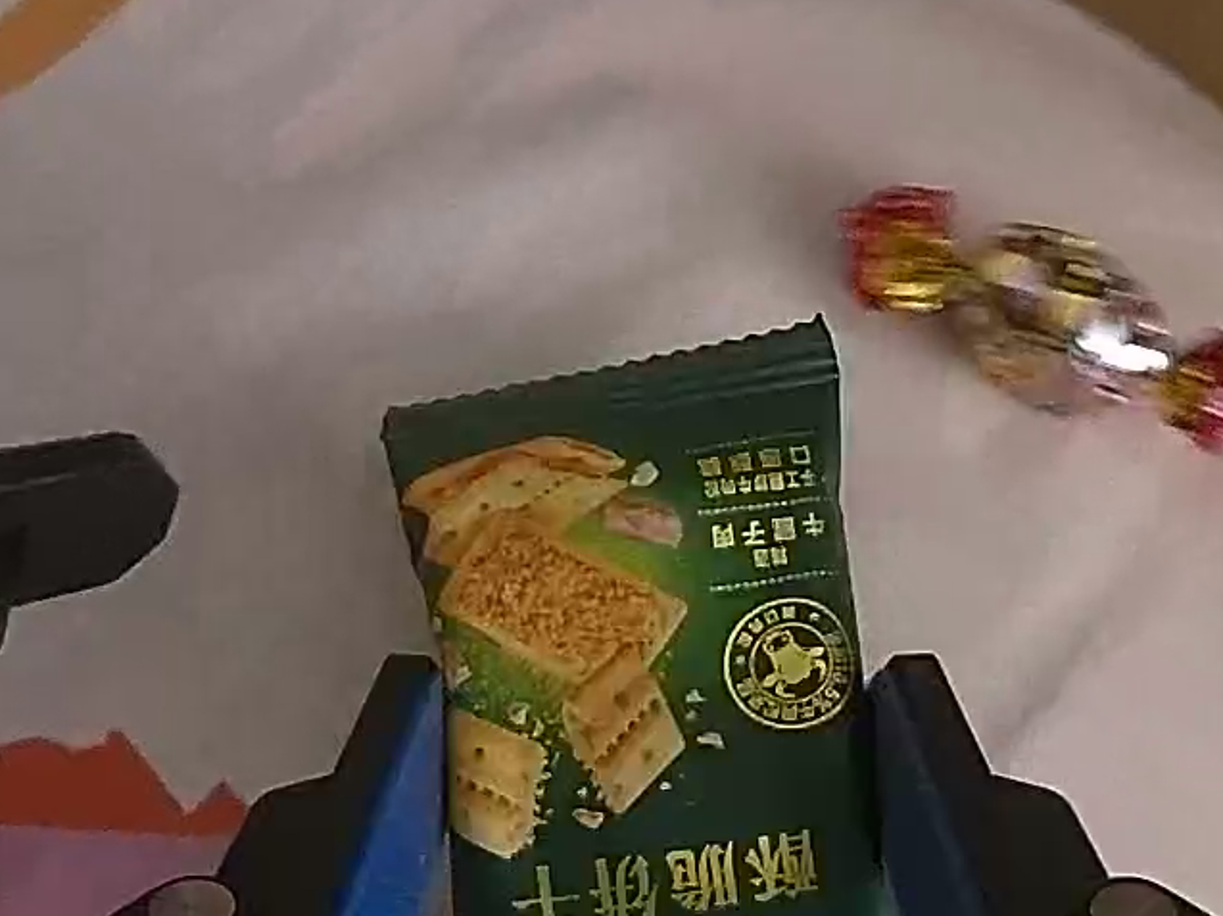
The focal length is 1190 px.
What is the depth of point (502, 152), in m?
0.177
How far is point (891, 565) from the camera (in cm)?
14.5
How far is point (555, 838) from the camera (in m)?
0.103
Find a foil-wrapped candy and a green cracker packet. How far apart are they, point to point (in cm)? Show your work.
Foil-wrapped candy: pixel (1056, 317), depth ~ 14.0 cm
Green cracker packet: pixel (644, 736), depth ~ 10.6 cm
Offset in the image plane ~ 6.4 cm
Depth offset = 14.0 - 10.6 = 3.4 cm
Total distance = sqrt(offset in the image plane**2 + depth offset**2) = sqrt(6.4**2 + 3.4**2) = 7.2 cm
